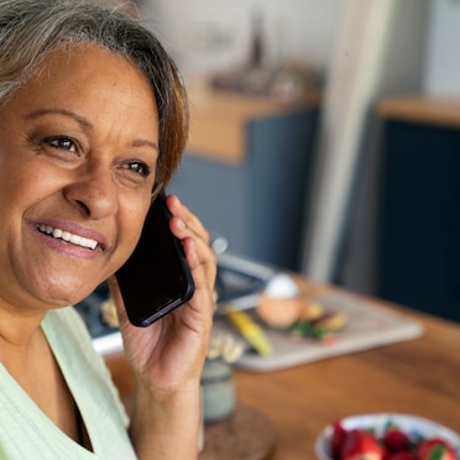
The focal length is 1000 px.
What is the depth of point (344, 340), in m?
1.78
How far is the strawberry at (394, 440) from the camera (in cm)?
134.2
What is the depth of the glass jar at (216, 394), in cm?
144.9
